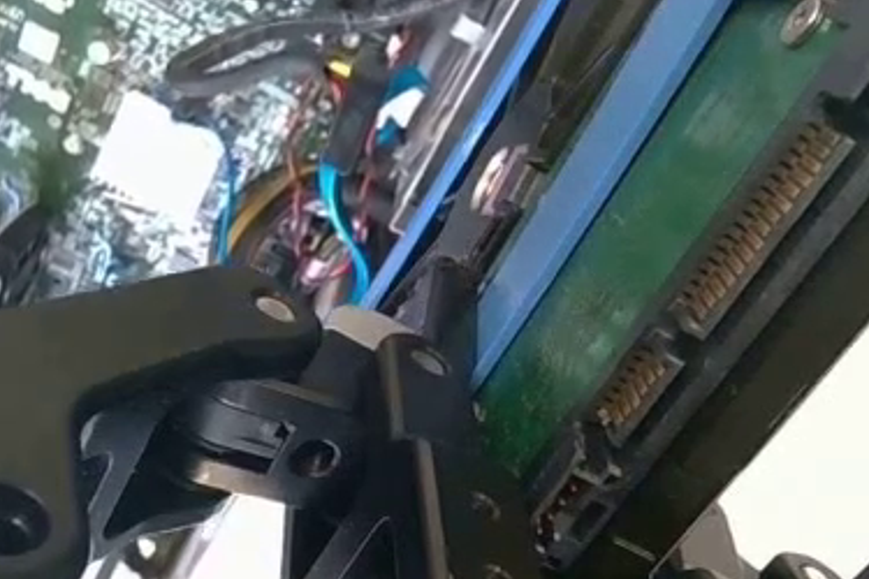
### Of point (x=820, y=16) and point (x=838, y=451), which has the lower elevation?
point (x=838, y=451)

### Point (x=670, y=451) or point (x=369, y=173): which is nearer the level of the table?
point (x=369, y=173)

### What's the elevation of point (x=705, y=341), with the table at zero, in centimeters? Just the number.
29.8

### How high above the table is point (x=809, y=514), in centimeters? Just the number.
0.0

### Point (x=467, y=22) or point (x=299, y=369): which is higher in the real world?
point (x=299, y=369)

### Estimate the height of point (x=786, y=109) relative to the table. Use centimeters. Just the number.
29.1

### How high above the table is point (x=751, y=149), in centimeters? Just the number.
29.0

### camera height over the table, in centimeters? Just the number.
38.6

